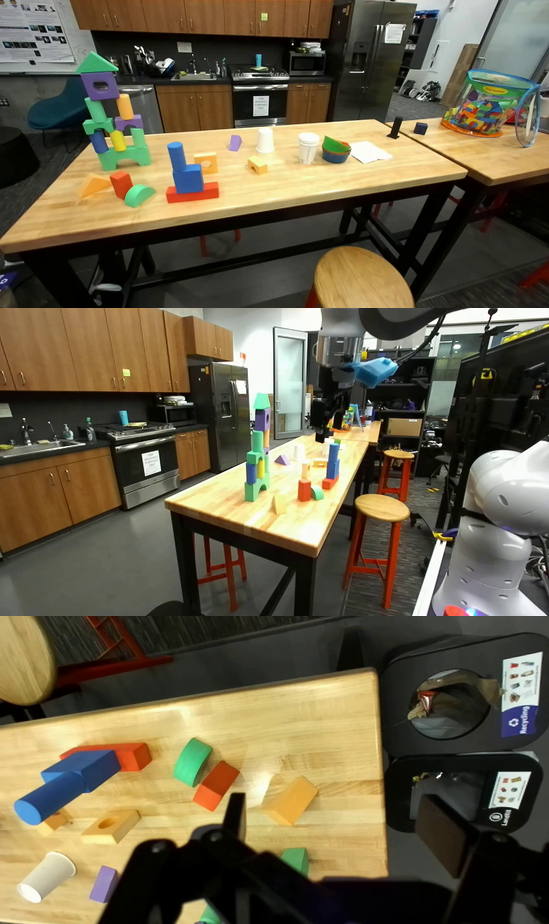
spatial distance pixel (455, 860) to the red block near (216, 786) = 371 millimetres.
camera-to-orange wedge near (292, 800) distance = 477 millimetres.
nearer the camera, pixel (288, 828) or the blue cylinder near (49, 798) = The blue cylinder near (49, 798).
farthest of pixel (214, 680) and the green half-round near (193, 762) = Pixel (214, 680).
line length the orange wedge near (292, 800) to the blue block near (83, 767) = 304 millimetres.
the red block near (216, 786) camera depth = 463 millimetres.
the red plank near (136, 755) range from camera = 508 millimetres.
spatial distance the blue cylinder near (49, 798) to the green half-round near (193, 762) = 188 millimetres.
